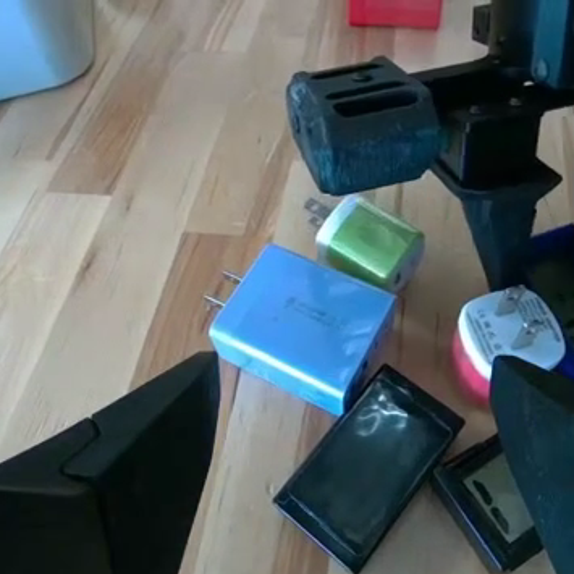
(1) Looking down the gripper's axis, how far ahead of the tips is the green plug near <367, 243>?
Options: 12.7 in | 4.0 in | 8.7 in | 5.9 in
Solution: 4.0 in
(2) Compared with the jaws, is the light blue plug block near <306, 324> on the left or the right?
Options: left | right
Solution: left
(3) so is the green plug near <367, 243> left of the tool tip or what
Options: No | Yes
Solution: No
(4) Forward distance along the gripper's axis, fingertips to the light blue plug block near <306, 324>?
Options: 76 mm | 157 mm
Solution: 76 mm
